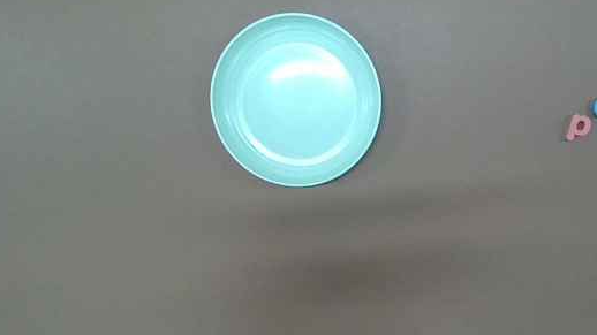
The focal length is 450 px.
**Find the true width of the green plate at x=295, y=91.
A. 19.7 cm B. 63.3 cm C. 11.0 cm D. 35.3 cm**
A.

**Let me know the depth of the green plate at x=295, y=91.
A. 99.7 cm B. 53.0 cm**
B.

**What's the spatial distance between the green plate at x=295, y=91 and the pink letter at x=580, y=126?
A. 34.7 cm B. 58.9 cm**
A.

